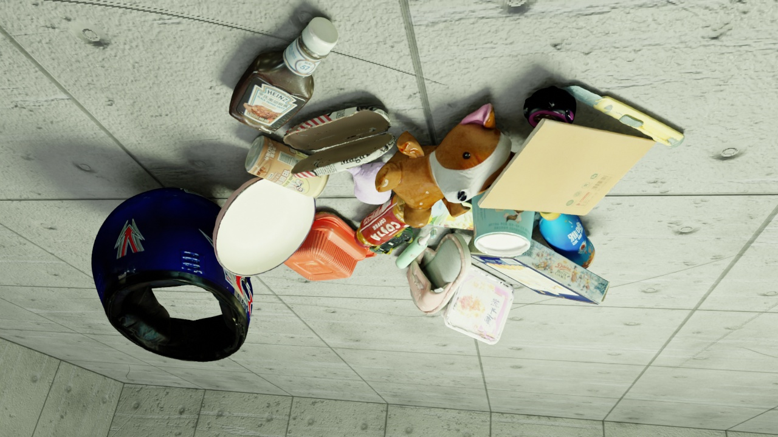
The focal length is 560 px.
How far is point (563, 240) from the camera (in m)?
0.871
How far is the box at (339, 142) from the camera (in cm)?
75.8
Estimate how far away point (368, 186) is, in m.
0.852
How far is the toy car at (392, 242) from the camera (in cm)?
103.8
